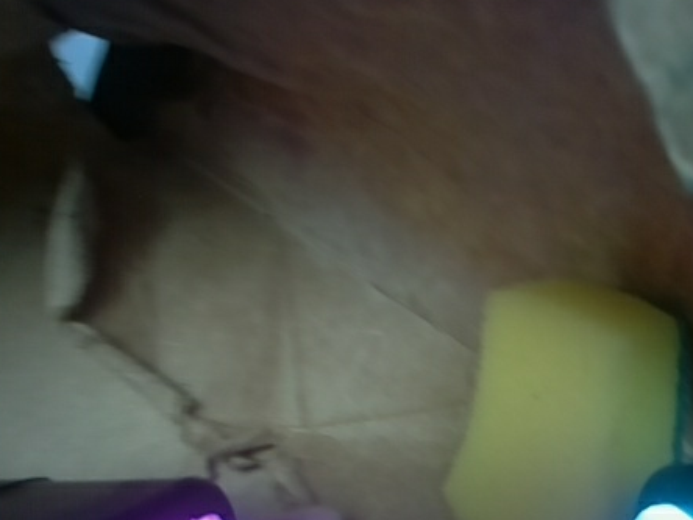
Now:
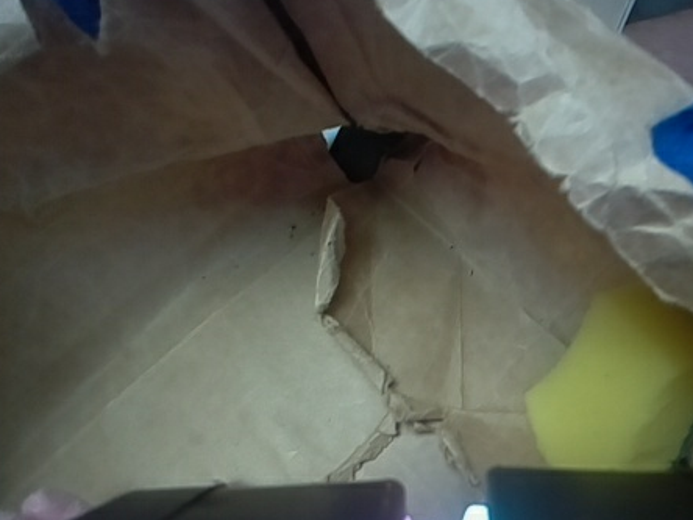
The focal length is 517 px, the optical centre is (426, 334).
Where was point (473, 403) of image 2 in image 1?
[317, 416]
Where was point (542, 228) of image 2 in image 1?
[381, 176]
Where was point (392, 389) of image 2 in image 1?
[192, 415]
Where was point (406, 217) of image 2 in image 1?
[200, 181]
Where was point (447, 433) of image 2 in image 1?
[280, 465]
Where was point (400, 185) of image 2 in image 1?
[185, 137]
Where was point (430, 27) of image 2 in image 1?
out of view
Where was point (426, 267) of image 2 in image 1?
[234, 244]
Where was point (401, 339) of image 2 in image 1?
[204, 344]
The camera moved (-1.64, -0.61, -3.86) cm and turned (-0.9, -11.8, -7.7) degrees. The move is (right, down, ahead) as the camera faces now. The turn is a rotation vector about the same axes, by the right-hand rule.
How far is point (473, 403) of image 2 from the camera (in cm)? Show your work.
In image 1: (317, 416)
Lens distortion: small
Without the rotation = (317, 416) rotated by (0.9, 11.8, 7.7) degrees = (416, 398)
Disparity in x = 416 − 473 = -57 px
Pixels from centre = 416 − 426 = -10 px
Depth = (focal length × move right − pixels from centre × move ahead) ÷ disparity = (517 × (-1.64) − (-10) × (-3.86)) ÷ (-57) = (-847.88 − 38.6) ÷ (-57) = -886.48 ÷ (-57) = 15.6 cm
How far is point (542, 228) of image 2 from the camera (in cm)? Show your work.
In image 1: (381, 176)
Lens distortion: small
Without the rotation = (381, 176) rotated by (0.9, 11.8, 7.7) degrees = (510, 168)
Disparity in y = 168 − 228 = -60 px
Pixels from centre = 168 − 334 = -166 px
Depth = (focal length × move down − pixels from centre × move ahead) ÷ disparity = (517 × (-0.61) − (-166) × (-3.86)) ÷ (-60) = (-315.37 − 640.76) ÷ (-60) = -956.13 ÷ (-60) = 15.9 cm
